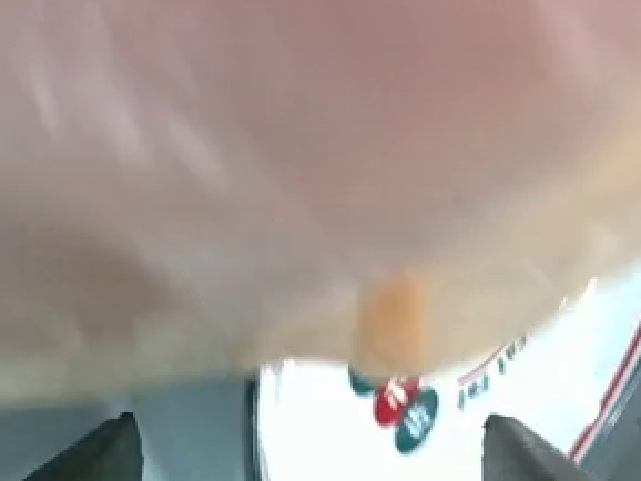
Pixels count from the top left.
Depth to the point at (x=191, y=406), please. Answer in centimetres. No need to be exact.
16cm
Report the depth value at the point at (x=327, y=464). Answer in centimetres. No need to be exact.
19cm
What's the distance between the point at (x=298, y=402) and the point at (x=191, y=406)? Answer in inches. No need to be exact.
1in
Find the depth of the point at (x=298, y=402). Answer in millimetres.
178mm
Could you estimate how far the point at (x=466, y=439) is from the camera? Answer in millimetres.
242mm
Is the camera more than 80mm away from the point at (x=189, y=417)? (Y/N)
Y
